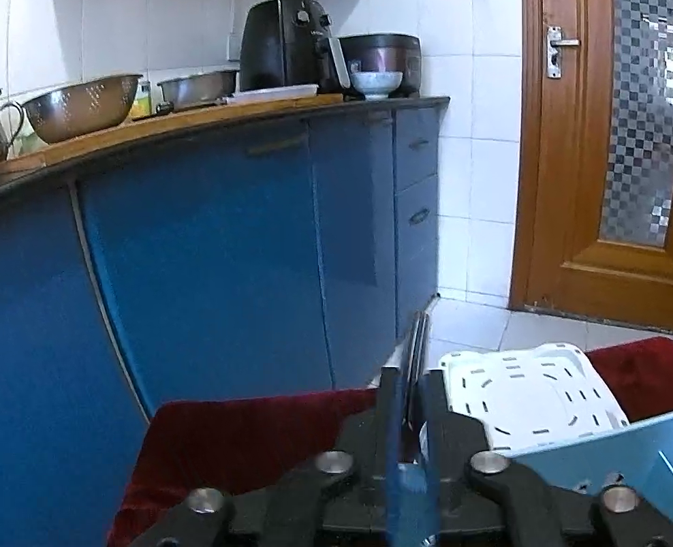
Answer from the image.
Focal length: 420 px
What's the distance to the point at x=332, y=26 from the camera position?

148.5 cm

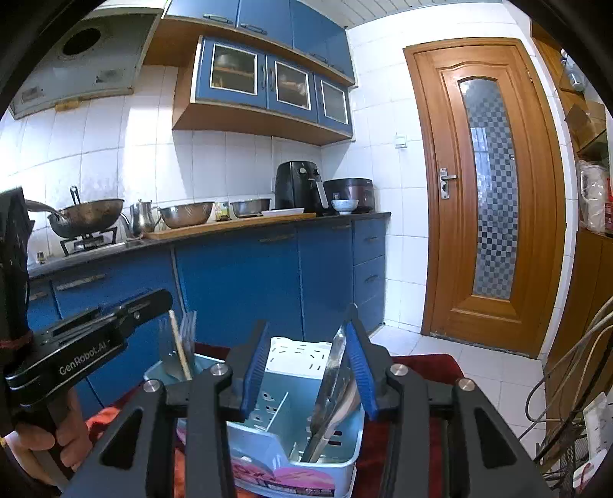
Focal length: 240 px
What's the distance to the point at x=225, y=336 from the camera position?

73.8 cm

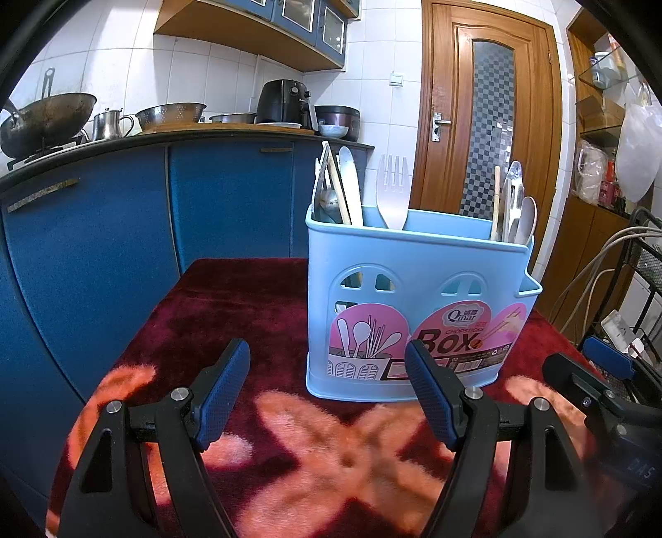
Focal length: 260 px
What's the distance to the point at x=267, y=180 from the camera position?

74.0 cm

